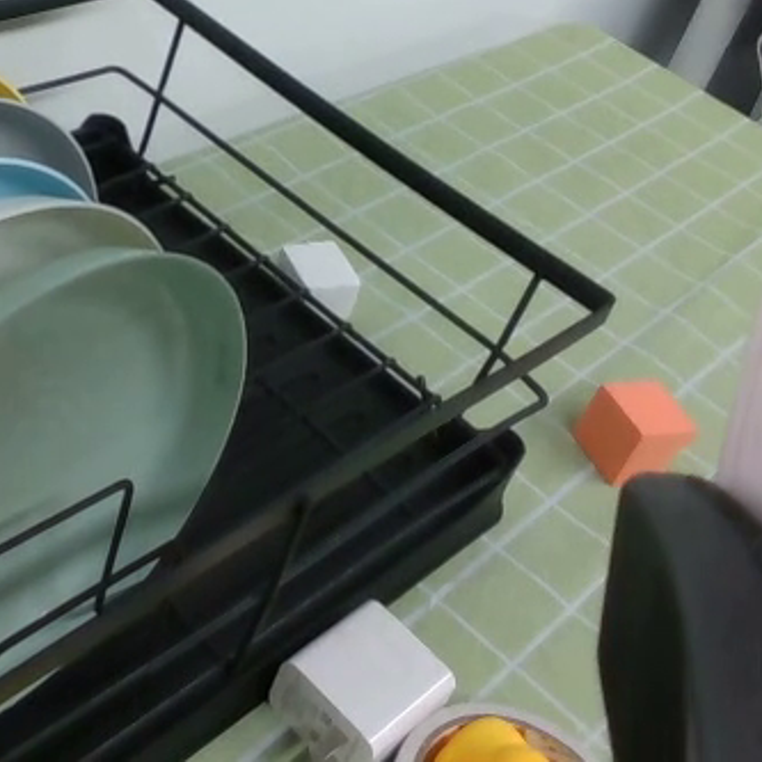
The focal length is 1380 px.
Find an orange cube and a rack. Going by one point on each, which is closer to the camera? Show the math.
Orange cube: pixel (635, 424), depth ~ 68.6 cm
Rack: pixel (371, 454), depth ~ 47.9 cm
Comparison: 47.9 < 68.6
Answer: rack
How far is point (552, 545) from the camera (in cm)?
64.8
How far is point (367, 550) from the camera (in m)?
0.577
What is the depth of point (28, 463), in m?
0.445
